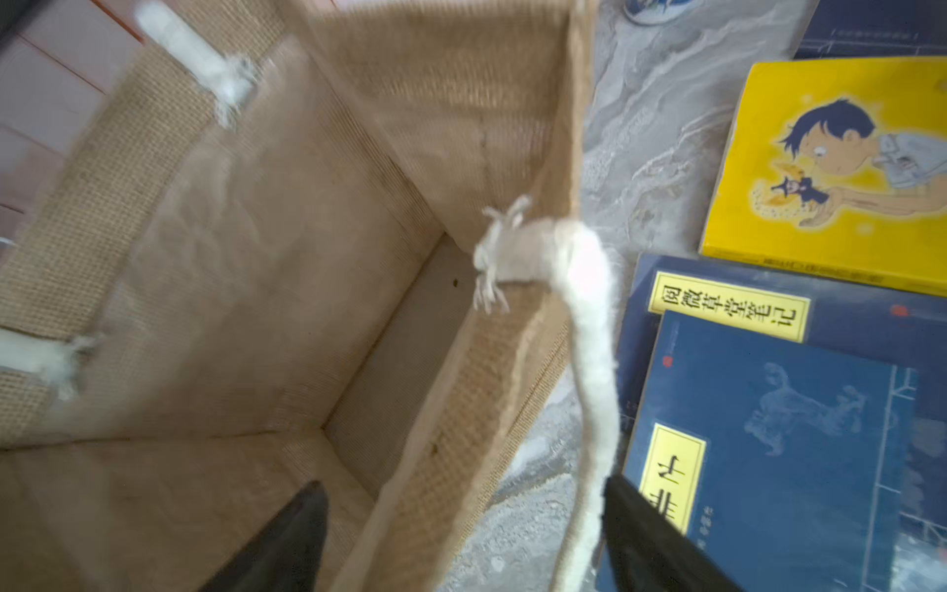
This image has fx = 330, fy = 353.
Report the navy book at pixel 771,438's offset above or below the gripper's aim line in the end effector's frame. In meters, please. down by 0.072 m
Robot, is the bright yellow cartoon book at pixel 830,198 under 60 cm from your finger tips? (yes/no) yes
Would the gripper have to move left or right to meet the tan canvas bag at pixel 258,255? left
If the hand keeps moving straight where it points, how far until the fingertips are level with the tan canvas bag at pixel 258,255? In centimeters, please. 12.8 cm
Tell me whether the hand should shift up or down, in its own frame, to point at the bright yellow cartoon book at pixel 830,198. up
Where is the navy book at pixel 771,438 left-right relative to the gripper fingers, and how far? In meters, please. right by 0.187 m
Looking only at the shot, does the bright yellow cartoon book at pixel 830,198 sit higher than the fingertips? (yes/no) yes
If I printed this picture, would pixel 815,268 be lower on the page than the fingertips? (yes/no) no
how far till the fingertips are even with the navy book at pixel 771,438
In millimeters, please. 83 mm
